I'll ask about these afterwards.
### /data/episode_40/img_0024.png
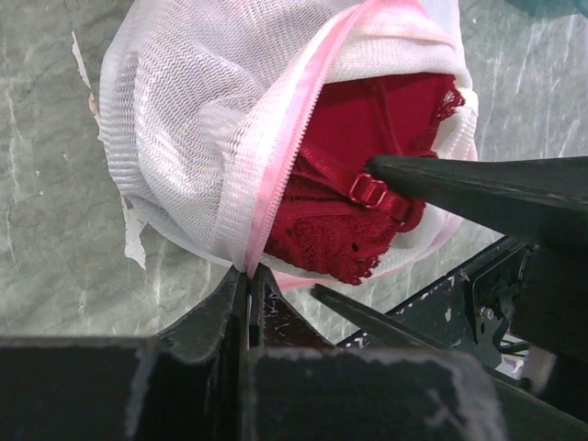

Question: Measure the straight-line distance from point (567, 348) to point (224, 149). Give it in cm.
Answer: 12.6 centimetres

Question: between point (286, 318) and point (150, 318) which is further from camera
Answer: point (150, 318)

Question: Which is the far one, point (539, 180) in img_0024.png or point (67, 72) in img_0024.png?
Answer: point (67, 72) in img_0024.png

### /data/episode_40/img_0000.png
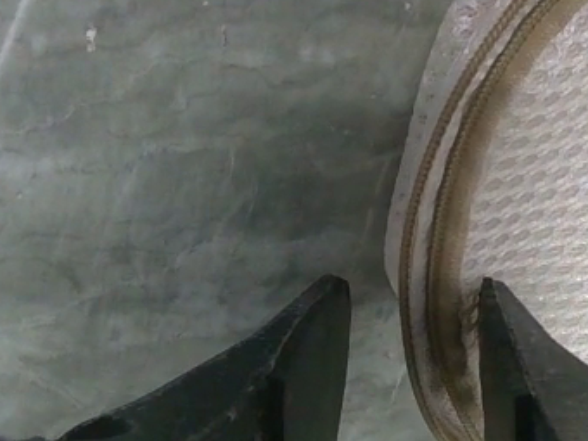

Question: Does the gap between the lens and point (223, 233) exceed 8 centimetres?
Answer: yes

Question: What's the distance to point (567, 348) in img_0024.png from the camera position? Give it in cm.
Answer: 13.2 centimetres

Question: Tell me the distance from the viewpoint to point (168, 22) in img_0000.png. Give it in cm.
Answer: 13.7 centimetres

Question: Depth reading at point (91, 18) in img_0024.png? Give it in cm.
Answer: 17.7 centimetres

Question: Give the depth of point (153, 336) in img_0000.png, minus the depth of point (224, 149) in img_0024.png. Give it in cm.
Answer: 5.1 centimetres

